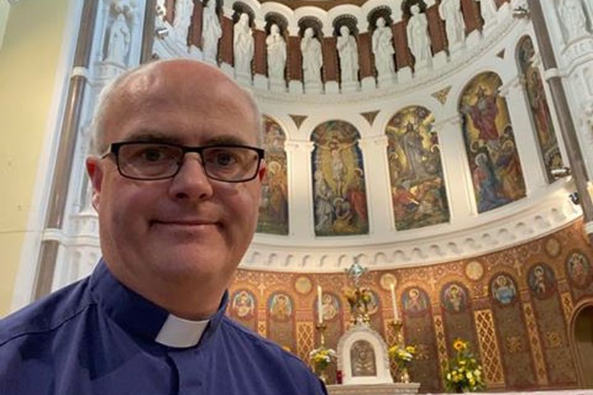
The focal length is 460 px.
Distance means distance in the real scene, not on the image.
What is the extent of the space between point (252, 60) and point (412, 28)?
180 inches

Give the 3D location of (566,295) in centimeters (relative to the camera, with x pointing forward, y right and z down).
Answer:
(805, 469, 171)

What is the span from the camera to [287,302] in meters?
10.6

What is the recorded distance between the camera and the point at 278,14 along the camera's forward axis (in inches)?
543

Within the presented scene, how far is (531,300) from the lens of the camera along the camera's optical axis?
28.6ft

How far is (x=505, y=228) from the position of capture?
948 centimetres

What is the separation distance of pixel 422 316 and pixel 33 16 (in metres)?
8.89

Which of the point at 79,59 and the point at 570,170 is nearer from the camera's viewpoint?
the point at 79,59

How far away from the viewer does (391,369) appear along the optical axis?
9742mm

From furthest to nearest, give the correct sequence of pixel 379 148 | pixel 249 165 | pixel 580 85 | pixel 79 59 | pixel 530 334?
pixel 379 148 → pixel 530 334 → pixel 580 85 → pixel 79 59 → pixel 249 165

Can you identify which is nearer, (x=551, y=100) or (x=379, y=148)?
(x=551, y=100)

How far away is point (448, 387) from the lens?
8.14 metres

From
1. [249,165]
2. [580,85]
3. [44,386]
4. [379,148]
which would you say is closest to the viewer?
[44,386]

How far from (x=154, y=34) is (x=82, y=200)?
3.10 meters

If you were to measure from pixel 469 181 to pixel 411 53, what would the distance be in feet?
14.0

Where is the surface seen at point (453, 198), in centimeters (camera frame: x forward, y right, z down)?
(1084, 366, 2)

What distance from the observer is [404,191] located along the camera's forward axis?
1173cm

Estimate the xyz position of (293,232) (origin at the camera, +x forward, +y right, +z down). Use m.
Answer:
(11.54, -0.07, 0.87)

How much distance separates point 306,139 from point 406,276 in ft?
14.7

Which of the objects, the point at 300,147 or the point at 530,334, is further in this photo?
the point at 300,147

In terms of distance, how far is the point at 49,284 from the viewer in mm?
4602

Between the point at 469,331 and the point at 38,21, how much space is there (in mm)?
9102

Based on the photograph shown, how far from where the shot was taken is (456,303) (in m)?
9.84
